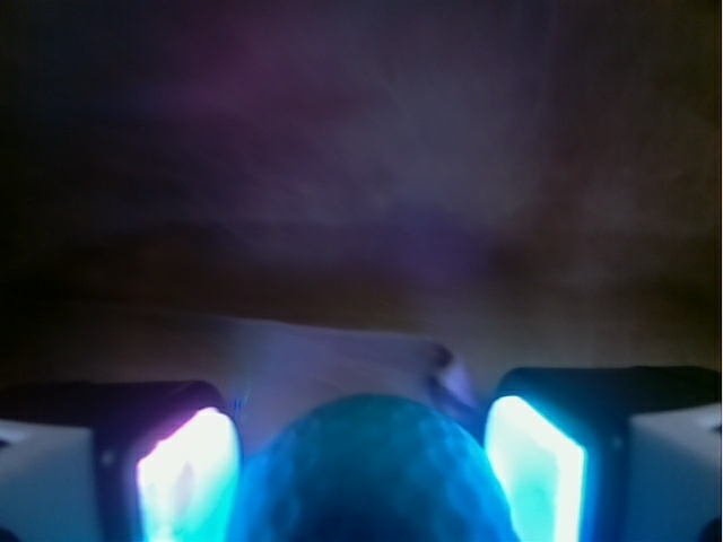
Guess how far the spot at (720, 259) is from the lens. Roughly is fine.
Around 86 mm.
